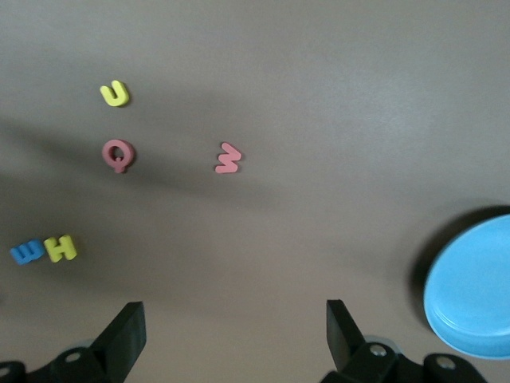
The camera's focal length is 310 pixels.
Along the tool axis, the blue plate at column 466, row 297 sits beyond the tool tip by twenty-one centimetres.
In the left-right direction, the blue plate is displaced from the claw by twenty-eight centimetres right.
